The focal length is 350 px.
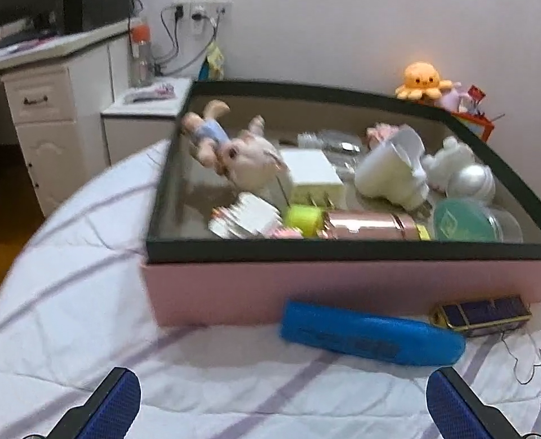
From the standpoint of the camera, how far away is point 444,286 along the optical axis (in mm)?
175

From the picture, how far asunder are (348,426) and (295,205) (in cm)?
14.0

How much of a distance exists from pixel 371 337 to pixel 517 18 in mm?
1537

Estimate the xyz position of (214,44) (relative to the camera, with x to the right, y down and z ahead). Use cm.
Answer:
(-21.6, -68.9, 122.5)

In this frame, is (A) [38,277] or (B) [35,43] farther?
(B) [35,43]

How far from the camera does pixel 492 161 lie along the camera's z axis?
0.902 ft

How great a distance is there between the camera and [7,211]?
129.8cm

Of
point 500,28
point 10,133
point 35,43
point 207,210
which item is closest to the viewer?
point 207,210

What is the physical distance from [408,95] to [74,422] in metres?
1.288

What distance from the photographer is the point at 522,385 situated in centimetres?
15.3

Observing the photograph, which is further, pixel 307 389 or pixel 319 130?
pixel 319 130

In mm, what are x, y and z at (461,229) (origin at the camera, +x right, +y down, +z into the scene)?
(126, 3, 207)

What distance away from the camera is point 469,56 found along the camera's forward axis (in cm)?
113.2

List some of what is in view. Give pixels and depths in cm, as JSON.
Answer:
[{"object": "pig doll", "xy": [244, 156], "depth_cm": 22.1}, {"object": "blue case", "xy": [368, 336], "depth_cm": 15.8}]

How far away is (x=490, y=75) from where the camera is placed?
3.780 feet

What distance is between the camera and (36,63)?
2.686 ft

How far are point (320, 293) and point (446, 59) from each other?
139.2 cm

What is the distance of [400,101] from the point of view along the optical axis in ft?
1.137
